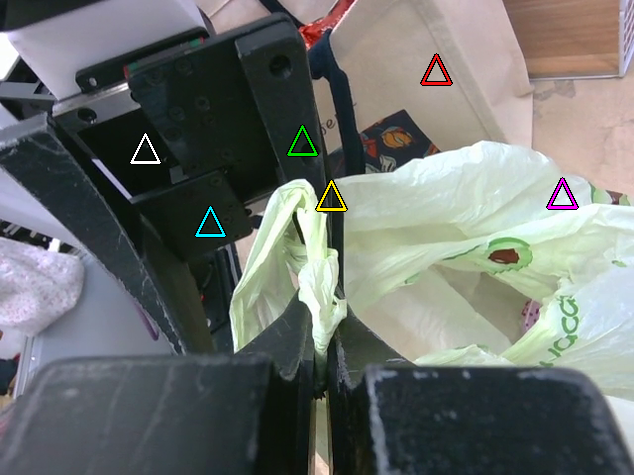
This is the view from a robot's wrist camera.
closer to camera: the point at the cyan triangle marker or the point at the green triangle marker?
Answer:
point at the green triangle marker
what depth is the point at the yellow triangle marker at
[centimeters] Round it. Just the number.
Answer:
16
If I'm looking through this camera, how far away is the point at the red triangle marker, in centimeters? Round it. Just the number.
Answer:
27
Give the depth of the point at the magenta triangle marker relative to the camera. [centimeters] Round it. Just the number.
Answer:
19
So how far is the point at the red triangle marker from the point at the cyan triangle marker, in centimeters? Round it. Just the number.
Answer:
20
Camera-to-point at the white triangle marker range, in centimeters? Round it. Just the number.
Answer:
15
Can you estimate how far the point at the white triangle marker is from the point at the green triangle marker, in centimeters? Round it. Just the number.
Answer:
6
